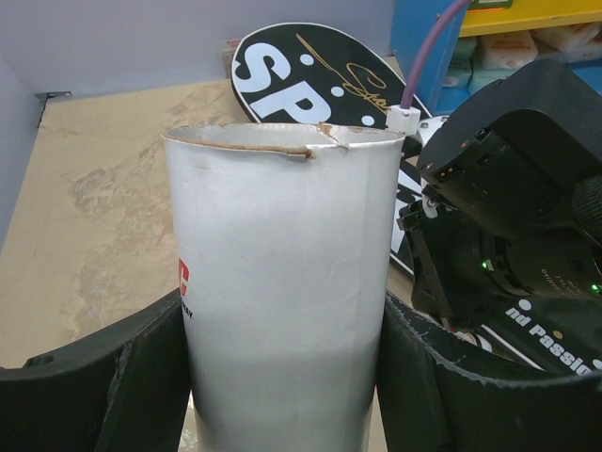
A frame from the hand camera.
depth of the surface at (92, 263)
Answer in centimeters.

Depth: 44.6 cm.

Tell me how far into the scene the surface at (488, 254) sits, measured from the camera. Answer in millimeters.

Somewhere near 216 mm.

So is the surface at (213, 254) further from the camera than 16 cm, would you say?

no

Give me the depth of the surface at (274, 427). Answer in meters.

Roughly 0.093 m from the viewpoint.

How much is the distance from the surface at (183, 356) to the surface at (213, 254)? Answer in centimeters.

Roughly 4.9 cm in a straight line.

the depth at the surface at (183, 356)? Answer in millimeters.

114 mm from the camera.

